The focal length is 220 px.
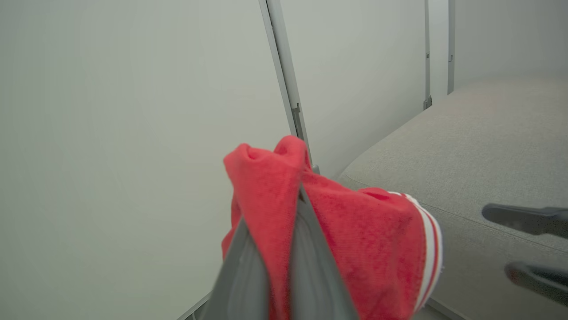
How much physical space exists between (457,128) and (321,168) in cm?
48.0

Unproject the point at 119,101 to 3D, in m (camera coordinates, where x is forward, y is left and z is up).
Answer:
(0.456, 0.355, 0.110)

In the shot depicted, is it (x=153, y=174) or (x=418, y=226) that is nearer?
(x=418, y=226)

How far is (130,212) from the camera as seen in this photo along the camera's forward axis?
50.3cm

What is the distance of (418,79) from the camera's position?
134.4cm

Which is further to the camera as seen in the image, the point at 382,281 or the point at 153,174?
the point at 153,174

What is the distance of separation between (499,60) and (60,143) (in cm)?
172.6

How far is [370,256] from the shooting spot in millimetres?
94

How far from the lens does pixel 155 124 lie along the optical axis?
0.509m

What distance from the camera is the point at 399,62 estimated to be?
1.164m

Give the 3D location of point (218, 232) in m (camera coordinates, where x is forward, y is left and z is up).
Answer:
(0.658, 0.201, -0.241)

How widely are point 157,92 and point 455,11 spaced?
4.980 ft

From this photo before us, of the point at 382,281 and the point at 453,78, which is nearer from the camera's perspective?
the point at 382,281

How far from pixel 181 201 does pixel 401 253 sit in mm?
579

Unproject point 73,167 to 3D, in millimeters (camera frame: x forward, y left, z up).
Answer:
(425, 429, -29)

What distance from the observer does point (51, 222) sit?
41.3 cm

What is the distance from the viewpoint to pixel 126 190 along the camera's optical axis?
19.29 inches

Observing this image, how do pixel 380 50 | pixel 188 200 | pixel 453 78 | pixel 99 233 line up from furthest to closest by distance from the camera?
1. pixel 453 78
2. pixel 380 50
3. pixel 188 200
4. pixel 99 233

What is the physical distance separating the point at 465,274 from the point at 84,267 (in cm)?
76.9

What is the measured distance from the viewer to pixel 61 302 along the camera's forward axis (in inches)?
17.23

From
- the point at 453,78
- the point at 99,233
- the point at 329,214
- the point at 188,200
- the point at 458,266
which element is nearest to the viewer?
the point at 329,214

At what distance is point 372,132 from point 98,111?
1089mm

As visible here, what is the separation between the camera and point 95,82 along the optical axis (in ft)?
1.396
